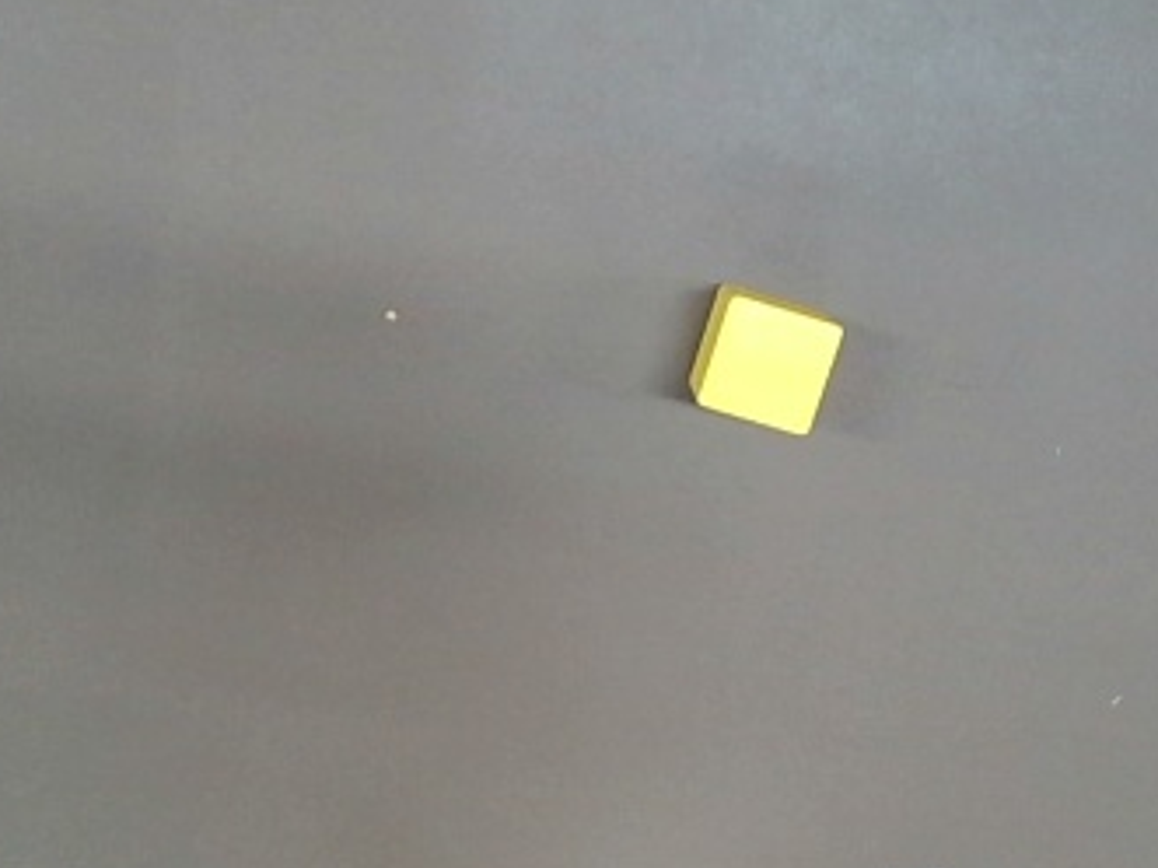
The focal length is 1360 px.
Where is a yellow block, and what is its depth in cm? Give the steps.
Pixel: (767, 351)
Edges: (705, 341), (824, 381)
Apparent size = √((824 - 705)² + (381 - 341)²) = 126 px
Physical size ≈ 5.3 cm
Depth = focal length × physical size / apparent size = 1360 × 5.3 / 126 = 57.2 cm
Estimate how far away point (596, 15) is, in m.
0.586
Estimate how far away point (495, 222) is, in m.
0.606
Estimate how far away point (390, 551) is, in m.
0.641
